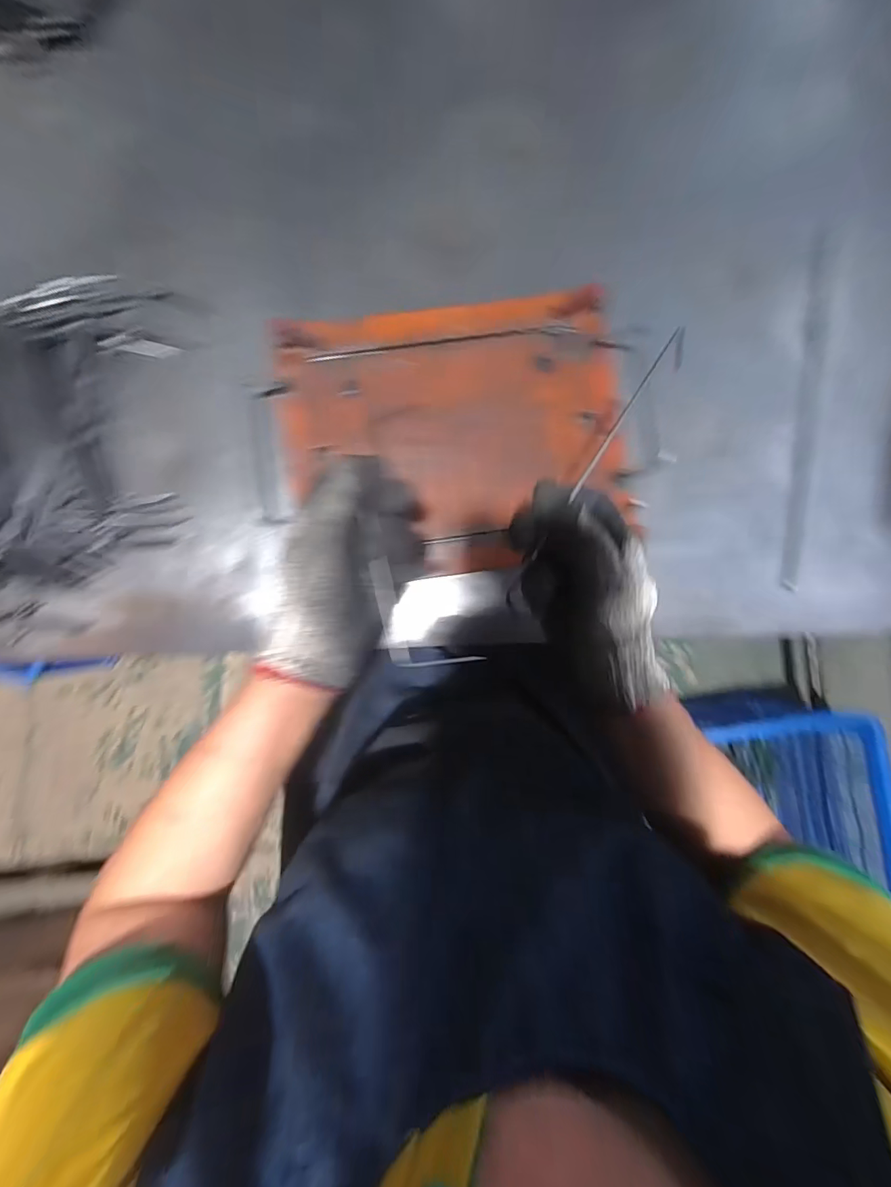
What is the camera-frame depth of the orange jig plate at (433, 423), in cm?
41.6
